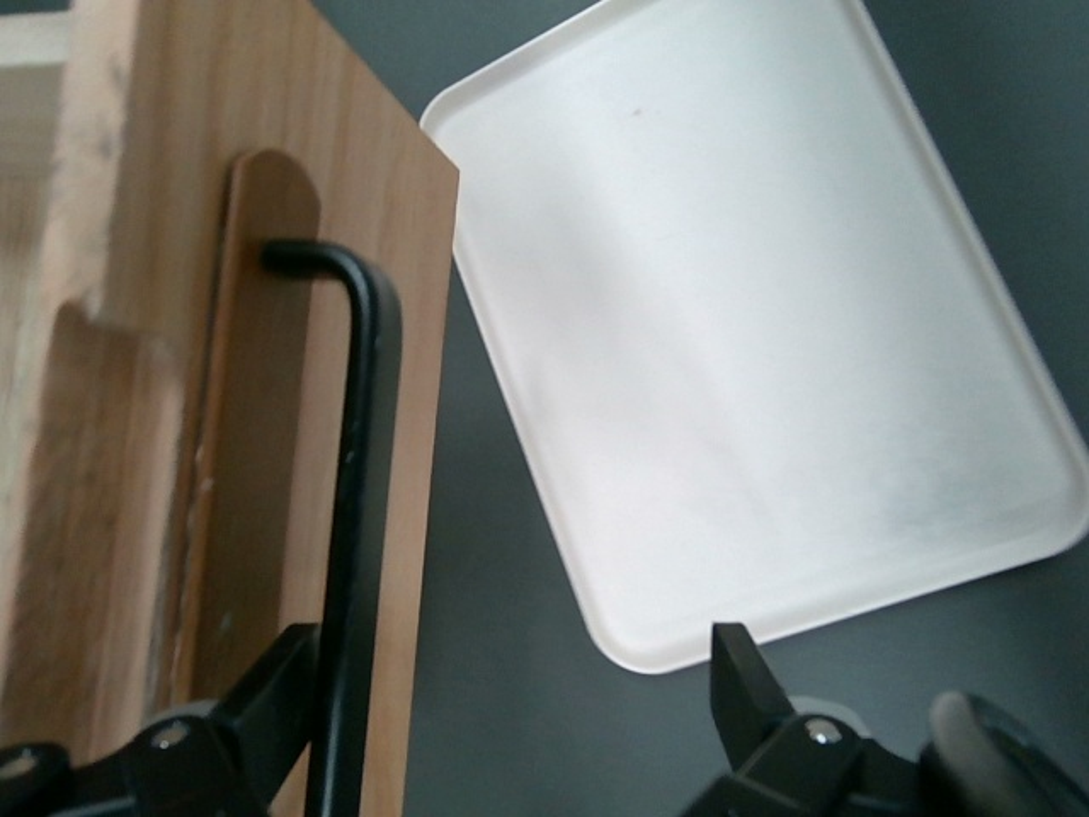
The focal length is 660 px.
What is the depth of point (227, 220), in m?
0.142
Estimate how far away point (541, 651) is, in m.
0.382
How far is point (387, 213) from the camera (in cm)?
20.4
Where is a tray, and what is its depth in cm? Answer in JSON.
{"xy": [792, 421], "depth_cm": 34.2}
